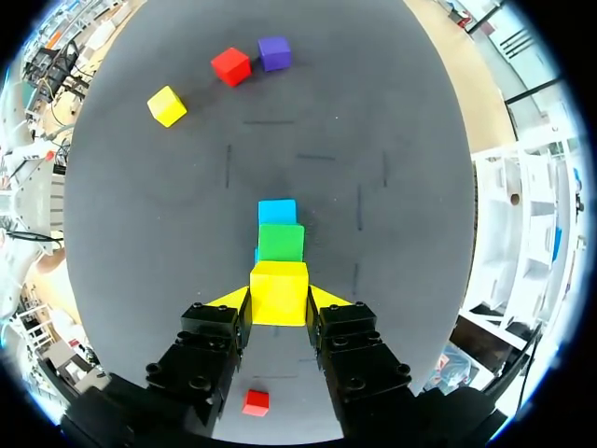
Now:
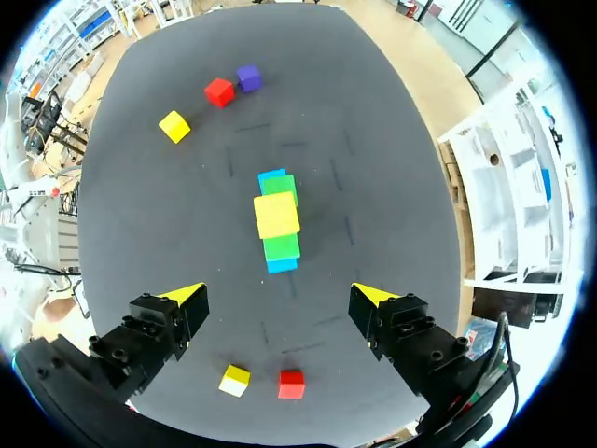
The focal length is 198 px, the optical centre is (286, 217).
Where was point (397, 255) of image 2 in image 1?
[398, 309]
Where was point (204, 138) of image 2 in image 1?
[203, 126]
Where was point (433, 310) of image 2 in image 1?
[413, 361]
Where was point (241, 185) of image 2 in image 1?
[237, 200]
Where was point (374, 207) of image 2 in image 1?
[391, 256]
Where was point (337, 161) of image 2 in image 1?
[364, 192]
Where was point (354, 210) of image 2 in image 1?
[369, 257]
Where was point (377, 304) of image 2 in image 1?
on the gripper
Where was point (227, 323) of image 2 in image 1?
hidden
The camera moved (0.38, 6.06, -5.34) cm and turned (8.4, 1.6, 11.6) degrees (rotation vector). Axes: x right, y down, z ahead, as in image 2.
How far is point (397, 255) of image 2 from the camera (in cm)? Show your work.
Same point in image 1: (398, 309)
Lens distortion: too large to triangulate
Depth ≈ 23.7 cm
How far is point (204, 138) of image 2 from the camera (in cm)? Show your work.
Same point in image 1: (203, 126)
Lens distortion: too large to triangulate
Depth ≈ 24.3 cm
